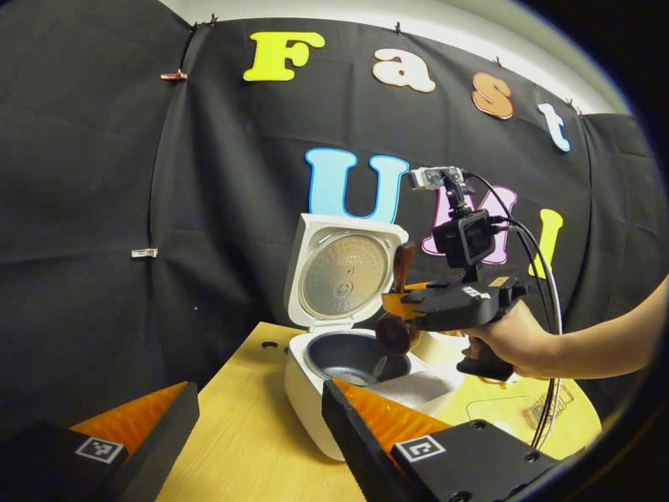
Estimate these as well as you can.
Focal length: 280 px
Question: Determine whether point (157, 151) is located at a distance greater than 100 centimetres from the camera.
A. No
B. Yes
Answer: A

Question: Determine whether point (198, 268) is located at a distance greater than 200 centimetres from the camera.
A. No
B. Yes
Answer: A

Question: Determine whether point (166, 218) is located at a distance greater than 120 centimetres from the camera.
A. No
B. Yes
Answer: A

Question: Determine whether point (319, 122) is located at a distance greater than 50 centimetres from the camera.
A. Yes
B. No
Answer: A

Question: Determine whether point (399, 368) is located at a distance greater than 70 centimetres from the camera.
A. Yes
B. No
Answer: B

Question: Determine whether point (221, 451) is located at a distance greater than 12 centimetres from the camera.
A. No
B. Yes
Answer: B

